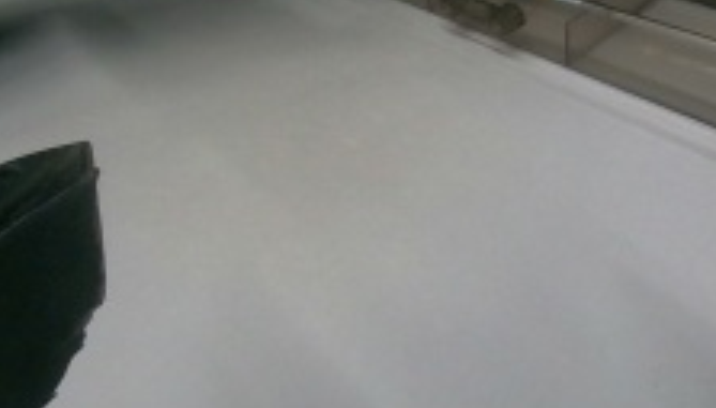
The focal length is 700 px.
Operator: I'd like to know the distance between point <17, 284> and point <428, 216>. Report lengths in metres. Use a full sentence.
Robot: From point <17, 284> to point <428, 216> it is 0.143 metres.
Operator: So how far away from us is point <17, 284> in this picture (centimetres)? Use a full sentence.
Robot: Point <17, 284> has a depth from the camera of 7.4 centimetres.
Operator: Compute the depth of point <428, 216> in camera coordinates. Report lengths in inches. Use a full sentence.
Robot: From where the picture was taken, point <428, 216> is about 8.1 inches away.
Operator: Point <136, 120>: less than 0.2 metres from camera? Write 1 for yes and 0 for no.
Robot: 0
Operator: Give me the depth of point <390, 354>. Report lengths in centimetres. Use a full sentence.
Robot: From where the picture was taken, point <390, 354> is about 17.5 centimetres away.
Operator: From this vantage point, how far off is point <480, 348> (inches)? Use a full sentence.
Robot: The camera is separated from point <480, 348> by 6.8 inches.
